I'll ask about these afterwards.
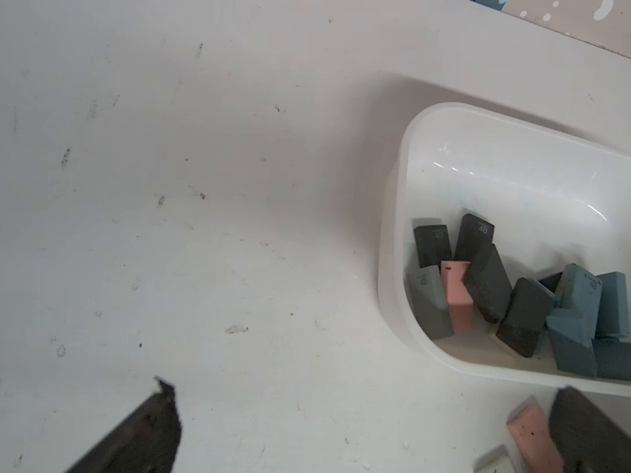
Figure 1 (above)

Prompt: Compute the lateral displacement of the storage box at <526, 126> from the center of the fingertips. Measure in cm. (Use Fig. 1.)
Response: 12.3 centimetres right

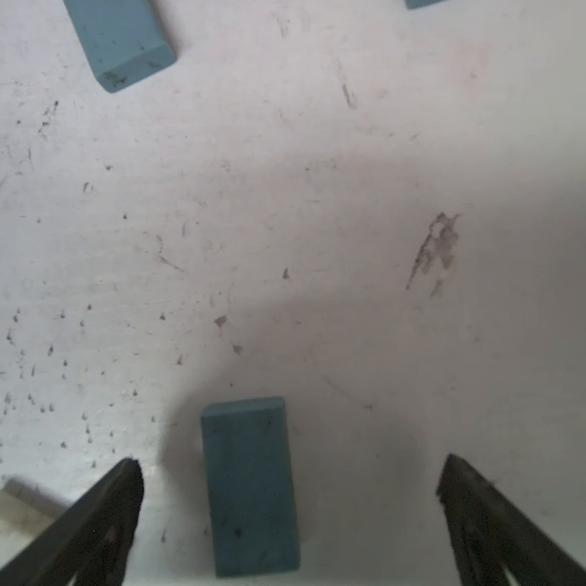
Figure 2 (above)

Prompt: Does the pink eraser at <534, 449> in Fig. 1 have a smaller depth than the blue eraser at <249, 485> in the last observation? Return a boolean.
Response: false

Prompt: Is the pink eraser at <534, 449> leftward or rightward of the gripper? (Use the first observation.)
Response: right

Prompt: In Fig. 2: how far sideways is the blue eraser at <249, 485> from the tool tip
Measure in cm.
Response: 1.2 centimetres left

